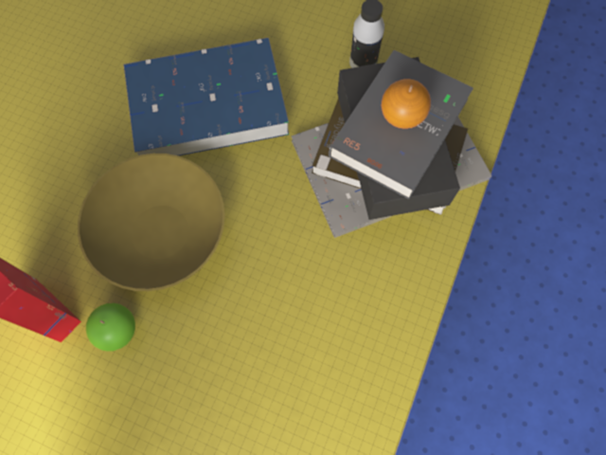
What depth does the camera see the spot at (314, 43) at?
Approximately 91.8 centimeters.
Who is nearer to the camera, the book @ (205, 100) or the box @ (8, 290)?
The box, by the look of it.
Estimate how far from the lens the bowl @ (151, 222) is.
The camera is 80.6 centimeters from the bowl @ (151, 222).
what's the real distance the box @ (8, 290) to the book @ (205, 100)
Just about 39.3 centimeters.
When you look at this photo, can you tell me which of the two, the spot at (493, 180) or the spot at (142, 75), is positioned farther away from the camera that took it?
Looks like the spot at (493, 180).
